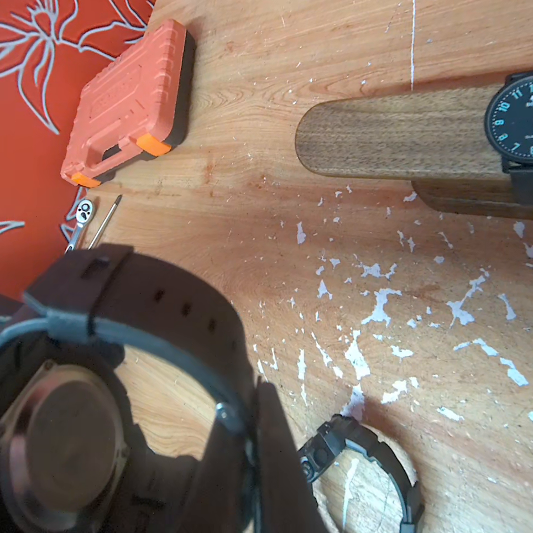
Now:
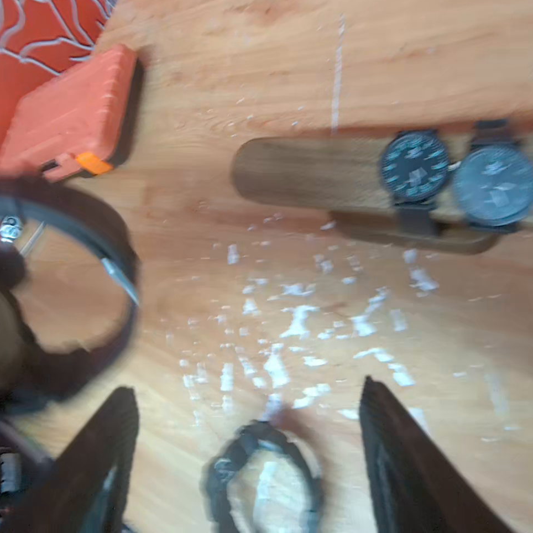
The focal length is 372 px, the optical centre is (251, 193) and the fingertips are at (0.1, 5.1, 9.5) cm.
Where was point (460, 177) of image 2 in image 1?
out of view
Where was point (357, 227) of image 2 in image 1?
[449, 197]
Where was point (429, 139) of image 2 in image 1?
out of view
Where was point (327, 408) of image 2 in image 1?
[422, 405]
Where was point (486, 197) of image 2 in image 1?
out of view
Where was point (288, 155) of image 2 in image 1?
[362, 119]
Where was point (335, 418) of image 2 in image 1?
[432, 418]
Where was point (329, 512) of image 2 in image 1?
[430, 522]
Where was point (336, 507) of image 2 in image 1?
[438, 518]
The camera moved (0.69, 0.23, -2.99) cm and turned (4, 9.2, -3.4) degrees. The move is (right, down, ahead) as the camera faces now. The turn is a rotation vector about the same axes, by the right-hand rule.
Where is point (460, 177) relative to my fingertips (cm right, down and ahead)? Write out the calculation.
Match in image 1: out of view, so can't triangulate
Depth by eye: about 20.7 cm
Right of the camera = (x - centre x) * depth / focal length = (460 - 251) * 20.7 / 372 = 11.6 cm
Down from the camera = (y - centre y) * depth / focal length = (177 - 193) * 20.7 / 372 = -0.9 cm
From the fingertips = (right, down, depth) - fingertips = (11.6, -0.9, 20.7) - (0.1, 5.1, 9.5) = (11.5, -6.0, 11.2) cm
Between the fingers? no
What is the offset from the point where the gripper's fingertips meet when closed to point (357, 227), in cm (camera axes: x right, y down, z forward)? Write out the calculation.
Match in image 1: (449, 197)
Lens distortion: small
With the camera's turn undone = (449, 197) rotated by (-4, -9.2, 3.4) degrees = (377, 231)
Parallax in x = 377 - 357 = 20 px
Pixels from centre = 377 - 251 = 126 px
Depth = (focal length * move right - pixels from centre * move ahead) / parallax = (372 * 0.69 - 126 * (-2.99)) / 20 = (256.68 - (-376.74)) / 20 = 633.42 / 20 = 31.7 cm
Right of the camera: about 9.1 cm
Down from the camera: about 2.7 cm
From the fingertips = (right, down, depth) - fingertips = (9.1, 2.7, 31.7) - (0.1, 5.1, 9.5) = (9.0, -2.4, 22.2) cm
Between the fingers? no
